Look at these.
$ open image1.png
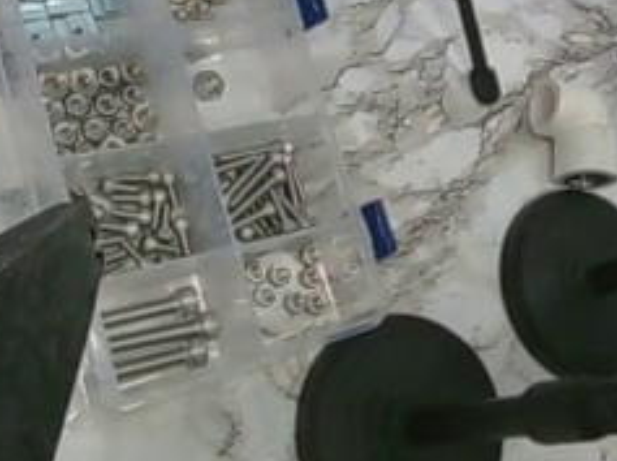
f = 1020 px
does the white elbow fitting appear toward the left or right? right
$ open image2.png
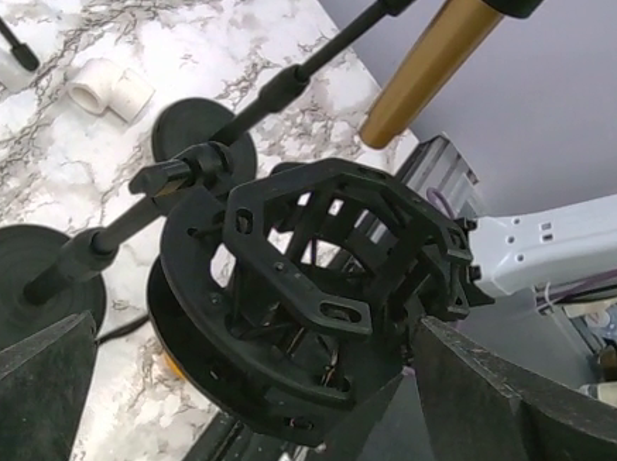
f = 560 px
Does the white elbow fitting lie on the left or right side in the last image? left
